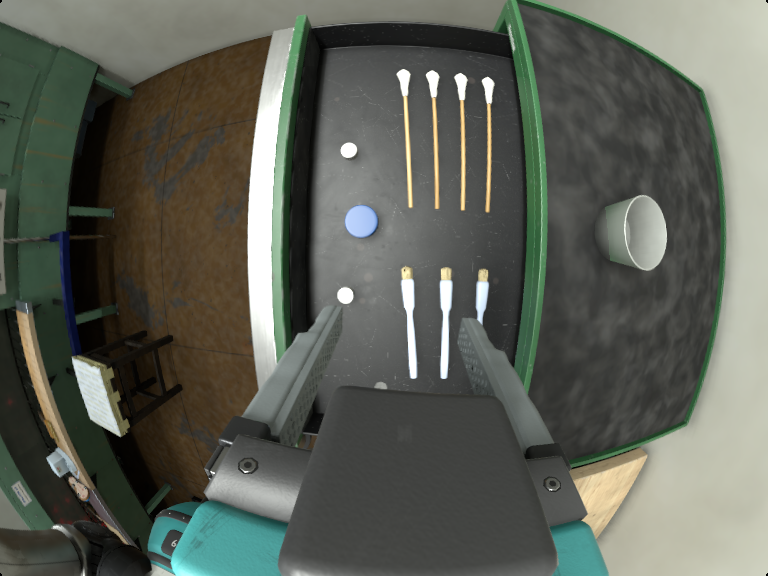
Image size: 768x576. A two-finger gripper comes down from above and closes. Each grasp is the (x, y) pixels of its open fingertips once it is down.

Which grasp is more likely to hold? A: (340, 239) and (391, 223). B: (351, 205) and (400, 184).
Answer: A

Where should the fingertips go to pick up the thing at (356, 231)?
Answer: [[347, 240], [377, 203]]

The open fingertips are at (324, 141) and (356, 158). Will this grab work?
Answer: No

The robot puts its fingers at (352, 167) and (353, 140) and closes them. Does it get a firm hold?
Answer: Yes

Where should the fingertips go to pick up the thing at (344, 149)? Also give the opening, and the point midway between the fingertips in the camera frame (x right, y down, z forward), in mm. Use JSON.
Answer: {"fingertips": [[336, 155], [365, 151]], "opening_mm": 42, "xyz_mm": [-46, -188, 372]}

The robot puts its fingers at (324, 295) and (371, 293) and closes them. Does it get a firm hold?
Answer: Yes

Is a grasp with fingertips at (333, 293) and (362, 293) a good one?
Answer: Yes

